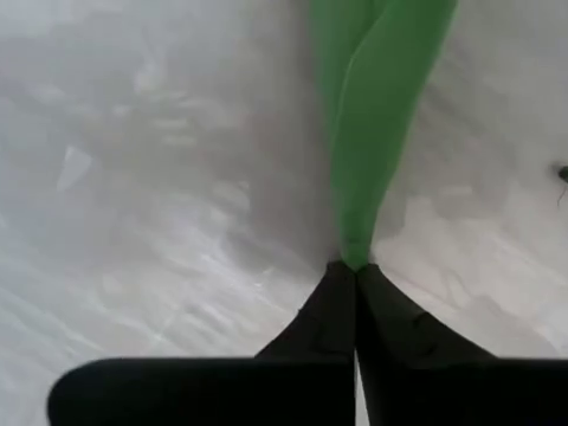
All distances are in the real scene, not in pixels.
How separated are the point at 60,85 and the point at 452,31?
8.4 centimetres

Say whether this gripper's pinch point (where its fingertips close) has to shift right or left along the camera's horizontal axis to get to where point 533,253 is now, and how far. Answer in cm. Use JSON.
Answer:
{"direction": "right", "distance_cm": 5.0}

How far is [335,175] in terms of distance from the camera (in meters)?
0.098

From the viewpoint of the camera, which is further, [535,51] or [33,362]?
[33,362]

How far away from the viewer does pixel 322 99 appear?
0.090 meters

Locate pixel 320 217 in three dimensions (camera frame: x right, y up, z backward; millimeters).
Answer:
(9, -1, -97)

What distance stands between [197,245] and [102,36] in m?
0.050

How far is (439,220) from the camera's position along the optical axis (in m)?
0.097

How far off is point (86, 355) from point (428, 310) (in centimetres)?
10.1

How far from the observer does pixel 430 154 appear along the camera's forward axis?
9.0cm

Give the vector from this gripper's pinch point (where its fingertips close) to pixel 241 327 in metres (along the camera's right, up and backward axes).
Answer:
(-0.032, -0.014, -0.003)

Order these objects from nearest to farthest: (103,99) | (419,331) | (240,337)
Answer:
1. (419,331)
2. (103,99)
3. (240,337)

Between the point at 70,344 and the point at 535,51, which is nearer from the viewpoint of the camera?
the point at 535,51

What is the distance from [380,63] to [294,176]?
1.31 inches

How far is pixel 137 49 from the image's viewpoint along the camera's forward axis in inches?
3.18

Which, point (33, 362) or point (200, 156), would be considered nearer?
point (200, 156)

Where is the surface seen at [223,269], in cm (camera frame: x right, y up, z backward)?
(-1.6, -1.5, -10.3)

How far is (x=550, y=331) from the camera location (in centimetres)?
11.3

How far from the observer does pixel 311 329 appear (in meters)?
0.066

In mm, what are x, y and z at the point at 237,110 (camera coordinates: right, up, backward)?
(-10, 23, -86)

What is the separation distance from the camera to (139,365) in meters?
0.037

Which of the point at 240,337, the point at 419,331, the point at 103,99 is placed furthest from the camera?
the point at 240,337

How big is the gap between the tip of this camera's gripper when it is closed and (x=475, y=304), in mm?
38

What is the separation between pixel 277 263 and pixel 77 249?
50mm

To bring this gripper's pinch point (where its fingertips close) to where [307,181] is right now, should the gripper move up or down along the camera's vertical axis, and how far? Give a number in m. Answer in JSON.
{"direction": "up", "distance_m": 0.027}

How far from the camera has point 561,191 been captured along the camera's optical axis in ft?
0.305

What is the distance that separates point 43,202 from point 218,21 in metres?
0.059
